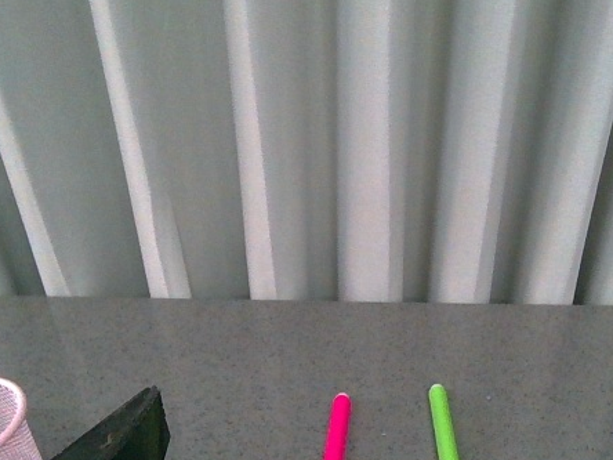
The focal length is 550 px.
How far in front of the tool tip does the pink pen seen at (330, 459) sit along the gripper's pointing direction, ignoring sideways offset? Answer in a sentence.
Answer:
Only counting the approach direction, the pink pen seen at (330, 459) is forward of the fingertip plane by 0.222 metres.
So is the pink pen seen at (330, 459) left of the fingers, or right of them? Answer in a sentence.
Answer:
The lateral correction needed for the pink pen seen at (330, 459) is to the left.
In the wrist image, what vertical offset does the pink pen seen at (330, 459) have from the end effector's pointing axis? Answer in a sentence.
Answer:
For the arm to point straight at the pink pen seen at (330, 459), its up/down shift in the gripper's own frame is 0.259 metres down.
